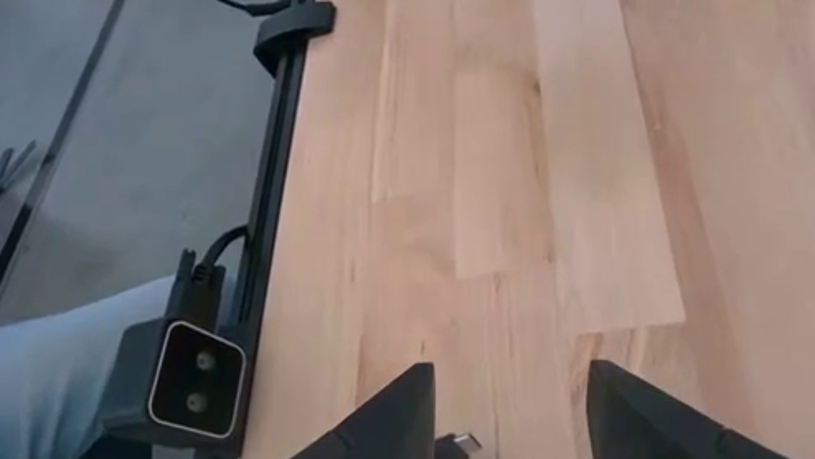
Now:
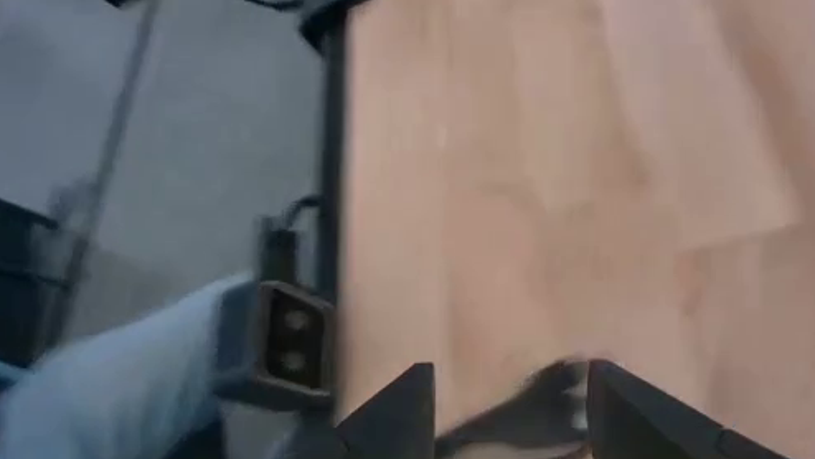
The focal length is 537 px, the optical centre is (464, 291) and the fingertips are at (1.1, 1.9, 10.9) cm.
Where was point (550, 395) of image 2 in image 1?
out of view
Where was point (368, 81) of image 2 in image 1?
[315, 117]
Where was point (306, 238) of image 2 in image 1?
[231, 271]
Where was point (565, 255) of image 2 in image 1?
[472, 325]
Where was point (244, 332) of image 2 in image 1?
[145, 371]
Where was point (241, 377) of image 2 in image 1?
[138, 416]
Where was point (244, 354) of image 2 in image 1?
[145, 393]
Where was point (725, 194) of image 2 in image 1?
[626, 284]
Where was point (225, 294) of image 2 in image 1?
[129, 328]
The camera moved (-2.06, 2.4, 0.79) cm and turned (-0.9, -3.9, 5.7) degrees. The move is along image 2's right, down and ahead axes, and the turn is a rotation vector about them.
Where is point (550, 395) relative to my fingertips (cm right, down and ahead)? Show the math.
In image 1: out of view, so can't triangulate
Depth ~ 19.3 cm
Right of the camera = (x - centre x) * depth / focal length = (550 - 464) * 19.3 / 537 = 3.1 cm
Down from the camera = (y - centre y) * depth / focal length = (395 - 291) * 19.3 / 537 = 3.7 cm
From the fingertips = (right, down, depth) - fingertips = (3.1, 3.7, 19.3) - (1.1, 1.9, 10.9) = (2.0, 1.8, 8.4) cm
Between the fingers? no
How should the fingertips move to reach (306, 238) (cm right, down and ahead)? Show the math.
In image 1: (231, 271)
Lens distortion: small
Without the rotation = (231, 271) rotated by (0.9, 3.9, -5.7) degrees = (272, 284)
Shift in y = 284 - 238 = 46 px
Pixels from centre = 284 - 291 = -7 px
Depth = (focal length * move down - pixels from centre * move ahead) / shift = (537 * 2.4 - (-7) * 0.79) / 46 = (1288.8 - (-5.53)) / 46 = 1294.33 / 46 = 28.1 cm
Right of the camera = (x - centre x) * depth / focal length = (306 - 464) * 28.1 / 537 = -8.3 cm
Down from the camera = (y - centre y) * depth / focal length = (238 - 291) * 28.1 / 537 = -2.8 cm
From the fingertips = (right, down, depth) - fingertips = (-8.3, -2.8, 28.1) - (1.1, 1.9, 10.9) = (-9.4, -4.7, 17.2) cm
Between the fingers? no
